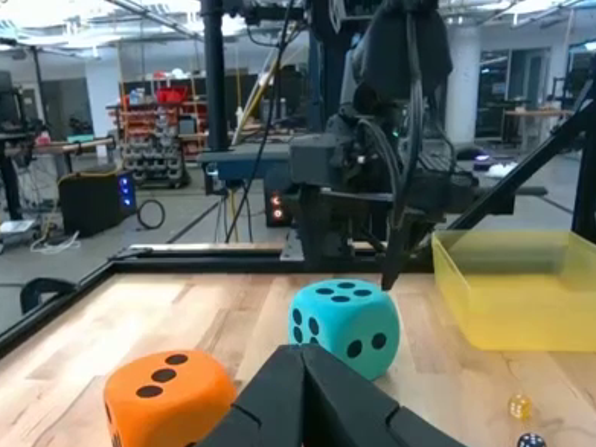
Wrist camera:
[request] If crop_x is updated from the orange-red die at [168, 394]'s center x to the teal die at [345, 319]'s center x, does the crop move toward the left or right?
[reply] right
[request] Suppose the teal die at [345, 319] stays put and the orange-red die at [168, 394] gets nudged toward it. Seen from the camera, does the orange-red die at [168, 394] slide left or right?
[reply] right
